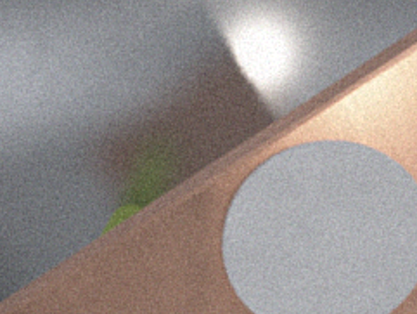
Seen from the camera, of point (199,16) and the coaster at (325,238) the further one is point (199,16).
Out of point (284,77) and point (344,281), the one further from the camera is point (284,77).
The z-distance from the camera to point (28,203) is 101.9 cm.
